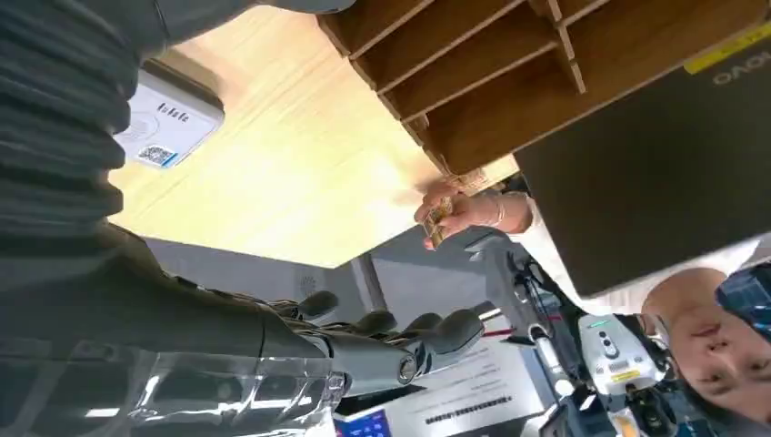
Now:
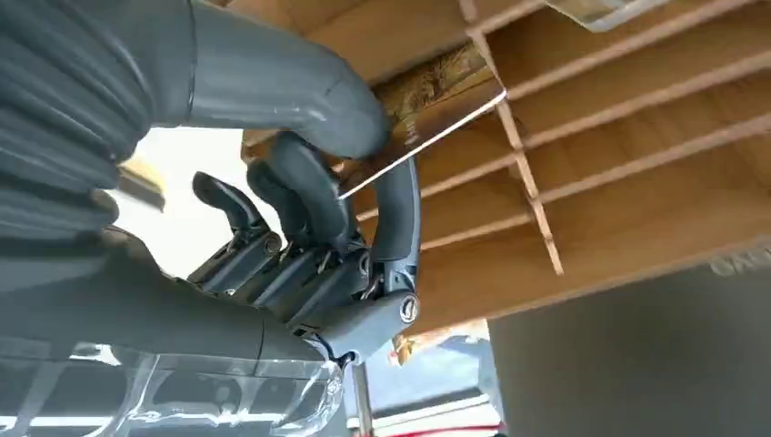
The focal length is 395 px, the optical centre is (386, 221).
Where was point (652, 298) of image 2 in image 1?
[655, 120]
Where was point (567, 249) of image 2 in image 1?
[586, 76]
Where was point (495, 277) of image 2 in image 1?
[527, 112]
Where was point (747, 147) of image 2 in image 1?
out of view
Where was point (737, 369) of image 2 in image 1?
[728, 153]
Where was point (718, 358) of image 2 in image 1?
[713, 149]
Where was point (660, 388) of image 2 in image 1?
[668, 183]
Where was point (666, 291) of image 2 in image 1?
[667, 112]
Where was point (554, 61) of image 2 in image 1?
out of view
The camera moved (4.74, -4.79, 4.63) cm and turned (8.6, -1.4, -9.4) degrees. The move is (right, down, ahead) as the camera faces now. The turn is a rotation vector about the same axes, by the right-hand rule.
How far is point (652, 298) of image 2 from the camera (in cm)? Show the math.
In image 1: (655, 120)
Lens distortion: small
Without the rotation = (655, 120) rotated by (-8.6, 1.4, 9.4) degrees = (672, 225)
Shift in y = 225 − 298 = -73 px
Pixels from centre = 225 − 221 = 4 px
Depth = (focal length × move down − pixels from centre × move ahead) ÷ shift = (395 × (-4.79) − 4 × 4.63) ÷ (-73) = (-1892.05 − 18.52) ÷ (-73) = -1910.57 ÷ (-73) = 26.2 cm
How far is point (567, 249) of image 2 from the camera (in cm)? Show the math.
In image 1: (586, 76)
Lens distortion: small
Without the rotation = (586, 76) rotated by (-8.6, 1.4, 9.4) degrees = (607, 172)
Shift in y = 172 − 249 = -77 px
Pixels from centre = 172 − 221 = -49 px
Depth = (focal length × move down − pixels from centre × move ahead) ÷ shift = (395 × (-4.79) − (-49) × 4.63) ÷ (-77) = (-1892.05 − (-226.87)) ÷ (-77) = -1665.18 ÷ (-77) = 21.6 cm
